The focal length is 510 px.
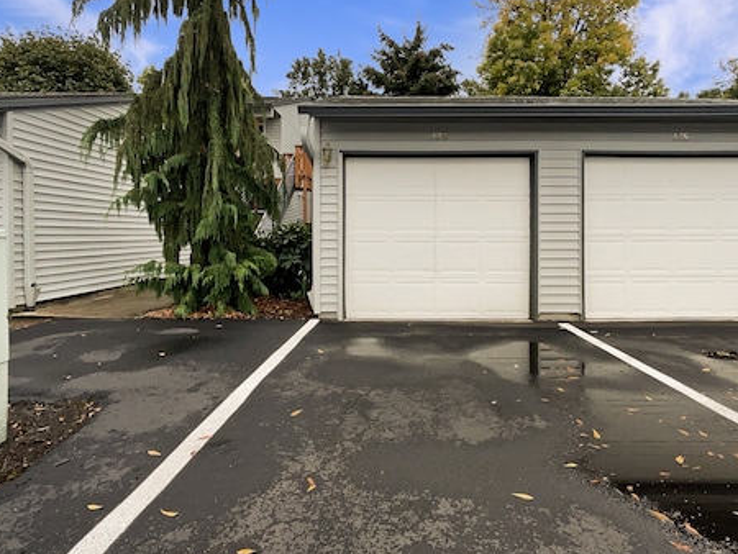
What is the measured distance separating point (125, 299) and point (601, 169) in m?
8.45

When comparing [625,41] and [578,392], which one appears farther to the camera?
[625,41]

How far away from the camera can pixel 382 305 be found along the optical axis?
24.7 ft

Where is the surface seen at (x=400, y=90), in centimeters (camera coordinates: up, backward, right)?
(925, -2565, 165)

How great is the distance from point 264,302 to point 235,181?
2.00 m

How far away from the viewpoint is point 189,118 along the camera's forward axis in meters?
7.37

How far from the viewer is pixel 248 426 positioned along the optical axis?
136 inches

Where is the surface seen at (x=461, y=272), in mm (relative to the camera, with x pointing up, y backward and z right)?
(55, -7394, 1359)

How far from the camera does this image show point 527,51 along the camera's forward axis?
1992 centimetres

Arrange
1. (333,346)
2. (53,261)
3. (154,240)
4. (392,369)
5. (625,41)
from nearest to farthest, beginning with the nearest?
(392,369), (333,346), (53,261), (154,240), (625,41)

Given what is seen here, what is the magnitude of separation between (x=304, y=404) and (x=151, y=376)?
165 centimetres

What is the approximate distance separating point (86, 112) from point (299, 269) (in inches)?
202

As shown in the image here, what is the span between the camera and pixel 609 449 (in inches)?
117

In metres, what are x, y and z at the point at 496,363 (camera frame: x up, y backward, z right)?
(-0.86, -5.01, 1.27)

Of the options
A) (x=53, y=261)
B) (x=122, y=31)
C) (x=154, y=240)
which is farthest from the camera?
(x=154, y=240)

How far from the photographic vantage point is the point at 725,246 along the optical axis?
717 cm

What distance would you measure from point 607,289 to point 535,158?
218 cm

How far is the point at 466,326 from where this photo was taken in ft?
22.6

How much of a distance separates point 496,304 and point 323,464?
5.05m

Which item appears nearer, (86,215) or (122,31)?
(122,31)

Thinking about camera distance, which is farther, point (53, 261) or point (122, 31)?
point (53, 261)

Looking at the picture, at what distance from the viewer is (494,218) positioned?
291 inches

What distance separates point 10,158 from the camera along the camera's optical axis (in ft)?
27.5
